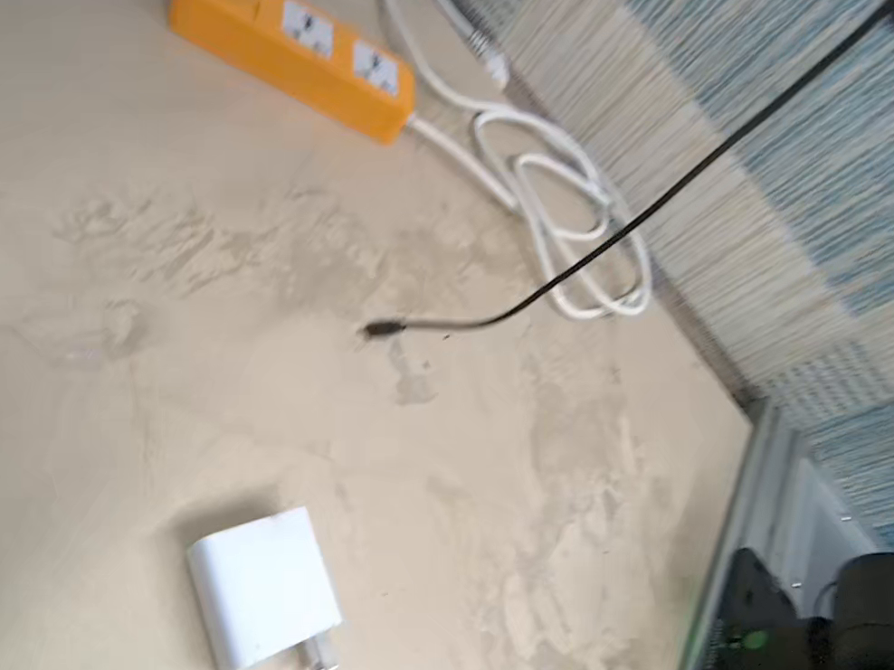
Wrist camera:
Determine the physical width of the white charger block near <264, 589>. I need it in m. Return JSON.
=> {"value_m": 0.06}
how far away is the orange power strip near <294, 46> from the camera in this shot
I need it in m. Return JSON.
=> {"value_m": 0.39}
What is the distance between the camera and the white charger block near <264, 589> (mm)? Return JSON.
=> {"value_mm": 255}
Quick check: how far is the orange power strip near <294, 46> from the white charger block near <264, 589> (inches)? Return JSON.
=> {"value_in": 12}
